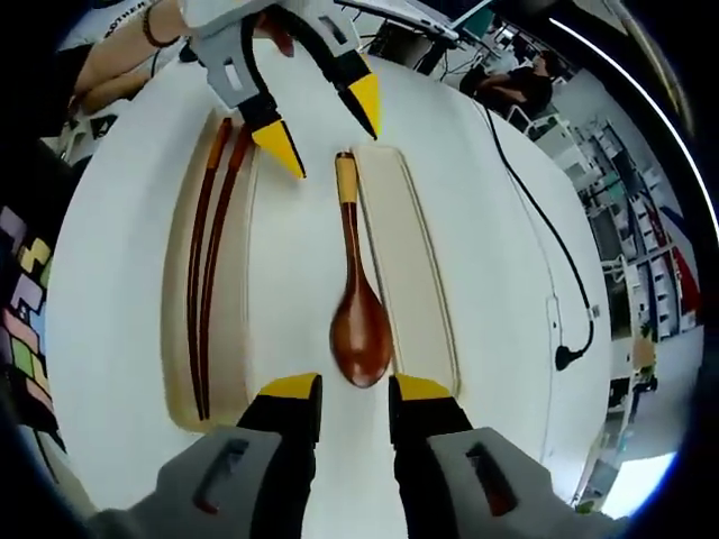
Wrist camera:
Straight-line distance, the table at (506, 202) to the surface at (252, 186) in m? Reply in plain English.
The 3D distance between the table at (506, 202) and the surface at (252, 186) comes to 0.308 metres.
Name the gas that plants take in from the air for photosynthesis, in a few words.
Carbon dioxide
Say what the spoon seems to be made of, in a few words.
Dark reddish-brown wood
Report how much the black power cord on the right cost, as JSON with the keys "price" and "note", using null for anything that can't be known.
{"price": null, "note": "The cord's price can't be told from the photo."}
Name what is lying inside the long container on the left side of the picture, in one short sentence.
It is a pair of dark reddish-brown chopsticks.
